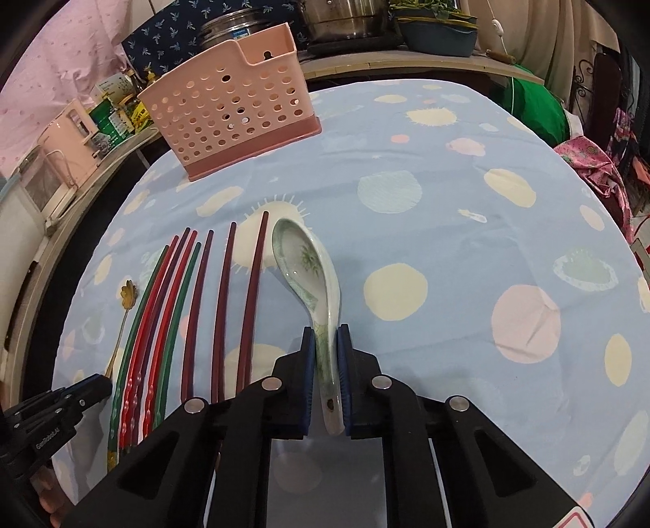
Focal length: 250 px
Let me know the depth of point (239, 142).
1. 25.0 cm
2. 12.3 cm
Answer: 1
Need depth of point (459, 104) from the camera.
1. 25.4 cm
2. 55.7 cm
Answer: 1
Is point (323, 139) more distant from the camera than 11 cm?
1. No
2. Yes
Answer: 2
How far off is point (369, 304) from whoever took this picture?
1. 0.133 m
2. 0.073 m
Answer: 1
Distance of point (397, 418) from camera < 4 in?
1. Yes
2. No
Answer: 1
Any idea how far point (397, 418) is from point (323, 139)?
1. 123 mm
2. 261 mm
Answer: 2
